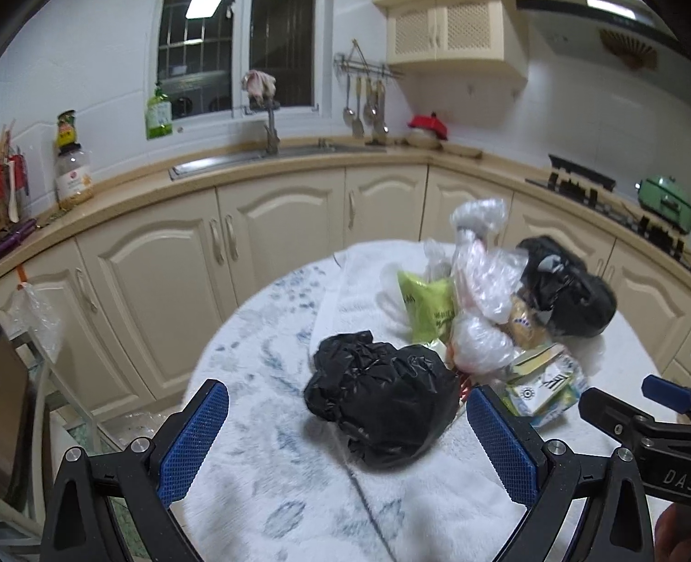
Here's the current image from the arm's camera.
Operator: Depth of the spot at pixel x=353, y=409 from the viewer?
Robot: 158 millimetres
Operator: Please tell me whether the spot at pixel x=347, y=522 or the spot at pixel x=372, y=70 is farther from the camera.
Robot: The spot at pixel x=372, y=70
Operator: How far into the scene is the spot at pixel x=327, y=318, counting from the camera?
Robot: 311 millimetres
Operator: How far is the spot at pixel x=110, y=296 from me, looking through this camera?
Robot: 568 millimetres
